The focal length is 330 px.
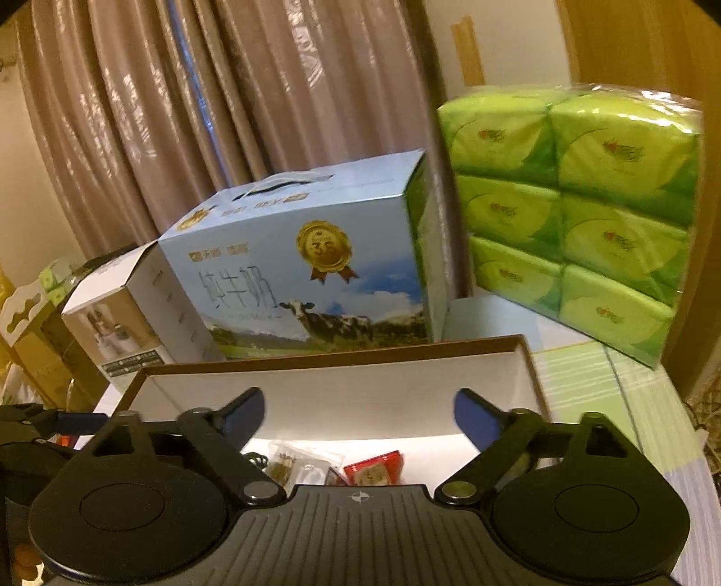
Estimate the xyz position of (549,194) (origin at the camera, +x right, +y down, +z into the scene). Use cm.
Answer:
(17.8, -10.9, 26.6)

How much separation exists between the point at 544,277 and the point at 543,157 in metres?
0.136

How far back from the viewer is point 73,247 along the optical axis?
4.221 ft

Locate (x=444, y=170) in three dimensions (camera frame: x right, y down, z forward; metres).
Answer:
(0.258, -0.435, 0.947)

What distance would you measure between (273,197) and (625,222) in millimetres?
316

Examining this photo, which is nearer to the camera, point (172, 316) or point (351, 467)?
point (351, 467)

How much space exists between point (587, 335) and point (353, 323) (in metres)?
0.267

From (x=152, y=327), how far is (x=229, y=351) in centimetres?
10.7

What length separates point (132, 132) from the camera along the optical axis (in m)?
0.985

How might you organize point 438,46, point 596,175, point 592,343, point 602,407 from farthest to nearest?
1. point 438,46
2. point 592,343
3. point 602,407
4. point 596,175

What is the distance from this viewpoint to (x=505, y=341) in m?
0.208

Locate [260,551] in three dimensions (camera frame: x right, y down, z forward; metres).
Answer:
(-0.015, 0.037, 0.041)

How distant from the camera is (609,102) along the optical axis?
0.559ft

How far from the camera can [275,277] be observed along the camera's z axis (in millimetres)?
303

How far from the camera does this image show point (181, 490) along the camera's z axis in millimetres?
51

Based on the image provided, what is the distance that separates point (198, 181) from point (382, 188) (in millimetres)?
1182

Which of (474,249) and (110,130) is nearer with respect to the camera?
(474,249)

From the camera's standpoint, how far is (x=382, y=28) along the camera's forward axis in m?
0.805

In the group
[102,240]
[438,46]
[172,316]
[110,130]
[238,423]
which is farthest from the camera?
[102,240]

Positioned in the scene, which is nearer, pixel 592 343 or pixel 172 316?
pixel 592 343

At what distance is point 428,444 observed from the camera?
0.284m

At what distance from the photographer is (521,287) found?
1.209 feet

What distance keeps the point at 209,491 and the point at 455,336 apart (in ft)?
1.174
